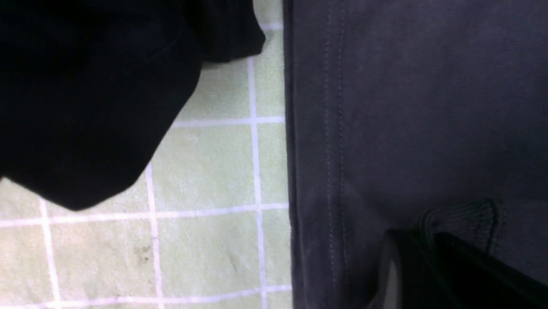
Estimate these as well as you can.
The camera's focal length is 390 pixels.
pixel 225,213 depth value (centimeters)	17.3
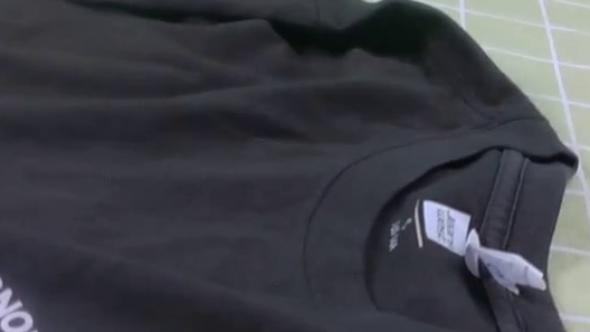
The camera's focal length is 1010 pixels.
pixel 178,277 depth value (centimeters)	33.0
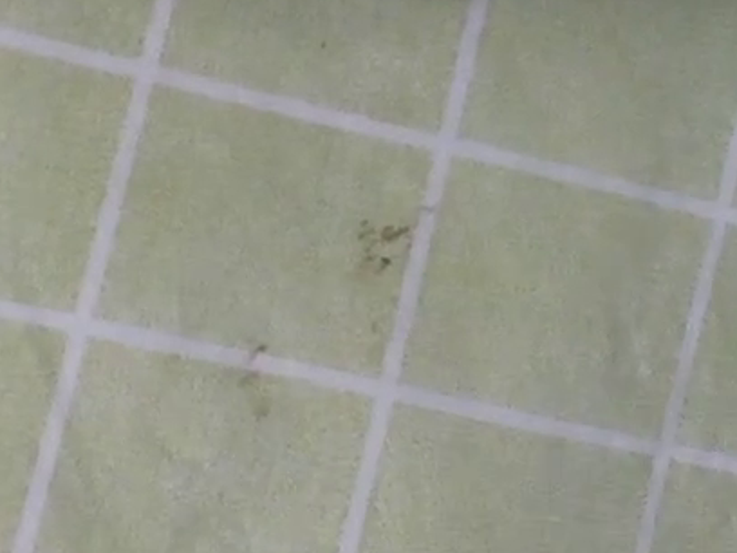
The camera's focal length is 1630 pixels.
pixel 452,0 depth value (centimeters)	25.4
